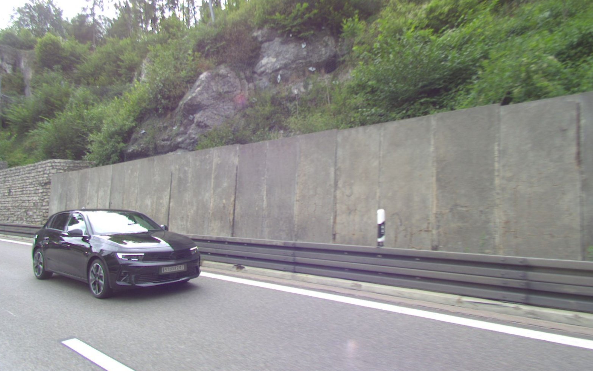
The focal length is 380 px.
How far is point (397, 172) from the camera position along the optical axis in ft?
23.6

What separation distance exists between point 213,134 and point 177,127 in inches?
147

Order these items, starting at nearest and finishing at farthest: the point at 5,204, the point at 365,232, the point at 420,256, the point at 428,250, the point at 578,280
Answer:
the point at 578,280 < the point at 420,256 < the point at 428,250 < the point at 365,232 < the point at 5,204

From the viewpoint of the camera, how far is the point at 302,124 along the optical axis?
42.2 ft

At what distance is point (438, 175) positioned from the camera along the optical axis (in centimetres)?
674

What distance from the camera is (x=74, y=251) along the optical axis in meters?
6.74

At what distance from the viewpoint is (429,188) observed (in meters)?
6.82

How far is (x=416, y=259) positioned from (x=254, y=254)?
11.9 ft

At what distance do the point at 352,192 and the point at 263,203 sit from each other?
94.3 inches

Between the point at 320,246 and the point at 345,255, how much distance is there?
0.53 metres

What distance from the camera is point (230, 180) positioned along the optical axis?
9.95m

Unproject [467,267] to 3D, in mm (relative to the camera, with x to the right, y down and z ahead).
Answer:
(2519, 1185, 5762)

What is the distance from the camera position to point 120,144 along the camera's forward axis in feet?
54.5

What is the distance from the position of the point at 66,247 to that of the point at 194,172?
469 cm

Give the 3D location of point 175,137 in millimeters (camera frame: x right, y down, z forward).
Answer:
(-5327, -2045, 16259)

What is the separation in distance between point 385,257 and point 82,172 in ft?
46.4

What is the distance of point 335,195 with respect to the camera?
794 centimetres

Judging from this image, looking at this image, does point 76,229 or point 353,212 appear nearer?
point 353,212

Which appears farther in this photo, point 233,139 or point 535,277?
point 233,139

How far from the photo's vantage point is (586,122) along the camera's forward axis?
5.67 meters

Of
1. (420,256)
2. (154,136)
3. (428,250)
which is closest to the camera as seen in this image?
(420,256)

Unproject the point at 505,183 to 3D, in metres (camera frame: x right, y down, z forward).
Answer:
(3.23, -0.02, 6.13)

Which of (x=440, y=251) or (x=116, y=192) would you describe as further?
(x=116, y=192)
